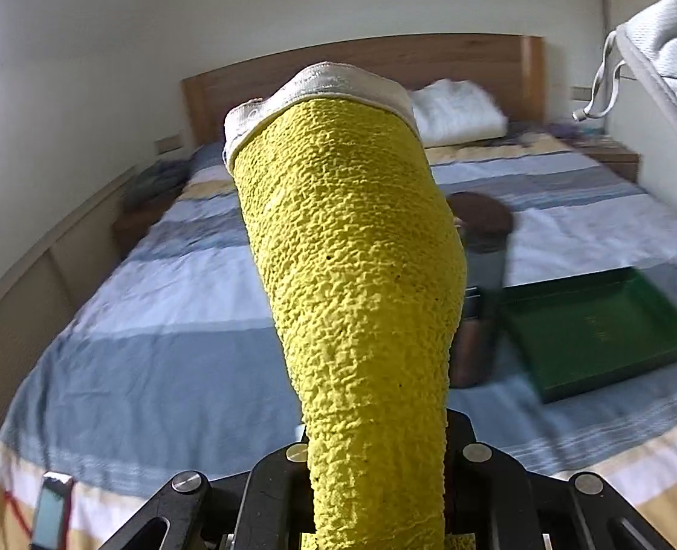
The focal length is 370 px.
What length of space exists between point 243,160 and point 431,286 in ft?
0.253

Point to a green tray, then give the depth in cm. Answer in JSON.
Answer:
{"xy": [600, 327], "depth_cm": 45.1}

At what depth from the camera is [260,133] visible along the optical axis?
11.9 cm

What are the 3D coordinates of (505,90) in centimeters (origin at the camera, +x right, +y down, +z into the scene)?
(80.0, -93.3, 156.2)

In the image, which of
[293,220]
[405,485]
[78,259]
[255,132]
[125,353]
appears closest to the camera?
[405,485]

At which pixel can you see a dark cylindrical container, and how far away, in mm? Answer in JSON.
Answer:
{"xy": [482, 267], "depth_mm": 344}

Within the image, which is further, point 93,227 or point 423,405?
point 93,227

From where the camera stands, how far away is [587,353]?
16.47 inches

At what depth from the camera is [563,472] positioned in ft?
0.974

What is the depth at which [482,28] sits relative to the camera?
4.768ft

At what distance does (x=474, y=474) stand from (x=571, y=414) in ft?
1.291

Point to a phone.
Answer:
(50, 521)

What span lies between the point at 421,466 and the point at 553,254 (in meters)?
0.692

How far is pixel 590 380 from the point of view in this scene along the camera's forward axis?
36.2 cm

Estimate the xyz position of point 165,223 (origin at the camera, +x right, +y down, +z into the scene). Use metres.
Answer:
(-0.564, -0.167, 1.119)

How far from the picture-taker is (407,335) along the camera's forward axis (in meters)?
0.073

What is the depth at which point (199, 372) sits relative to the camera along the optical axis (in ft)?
1.732

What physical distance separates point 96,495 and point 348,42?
1808mm

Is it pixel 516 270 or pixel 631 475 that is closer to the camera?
pixel 631 475

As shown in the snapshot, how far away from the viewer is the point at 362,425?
0.065 meters
